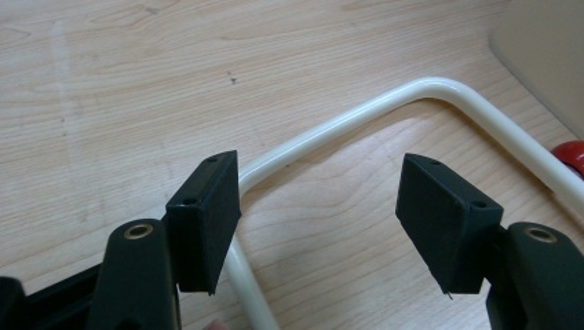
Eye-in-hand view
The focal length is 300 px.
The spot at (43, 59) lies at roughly 18.7 centimeters from the camera.
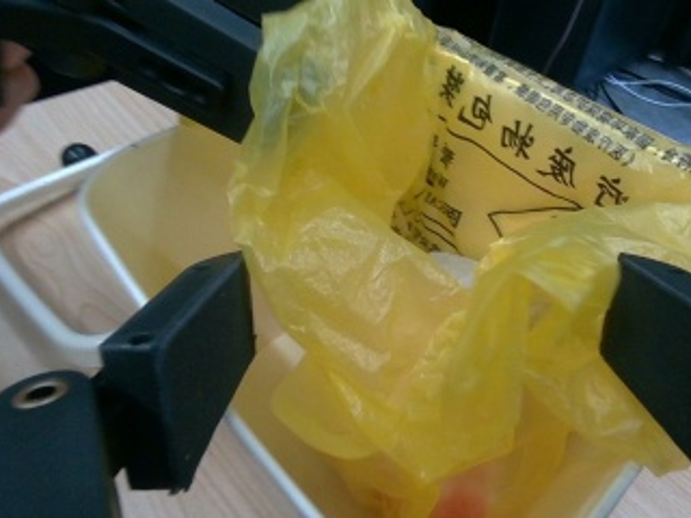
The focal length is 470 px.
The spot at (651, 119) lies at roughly 155.2 centimeters from the camera.
